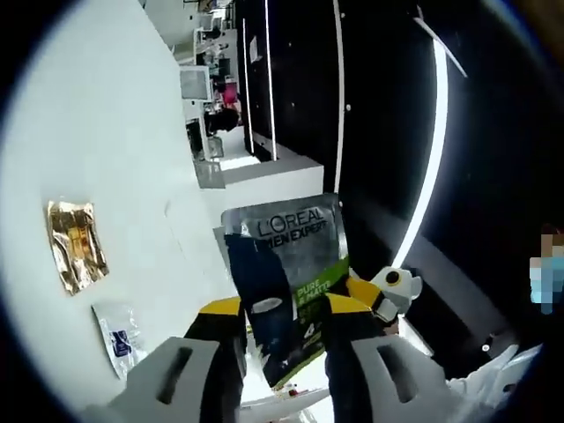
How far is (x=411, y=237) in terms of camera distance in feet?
5.603

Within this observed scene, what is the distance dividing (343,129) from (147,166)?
9.163 ft

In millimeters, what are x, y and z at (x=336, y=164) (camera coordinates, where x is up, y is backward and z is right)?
(790, -2986, 845)

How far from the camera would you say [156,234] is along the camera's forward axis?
0.246m

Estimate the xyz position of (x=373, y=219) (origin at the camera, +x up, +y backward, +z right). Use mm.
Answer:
(-127, -2587, 1312)

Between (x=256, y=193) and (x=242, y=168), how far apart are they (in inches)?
23.70

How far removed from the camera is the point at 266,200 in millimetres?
3161

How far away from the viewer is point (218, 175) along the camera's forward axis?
2070 mm

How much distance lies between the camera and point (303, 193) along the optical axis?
337.6 centimetres

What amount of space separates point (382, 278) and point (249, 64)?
5.839 m

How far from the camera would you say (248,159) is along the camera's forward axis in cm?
572.5

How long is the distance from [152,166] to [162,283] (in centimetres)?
21.4

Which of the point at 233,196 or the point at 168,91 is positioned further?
the point at 233,196

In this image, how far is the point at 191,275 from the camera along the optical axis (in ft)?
1.221

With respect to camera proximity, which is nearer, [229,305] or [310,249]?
[229,305]

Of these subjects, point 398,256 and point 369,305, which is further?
point 398,256

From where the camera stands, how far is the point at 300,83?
299.9 centimetres
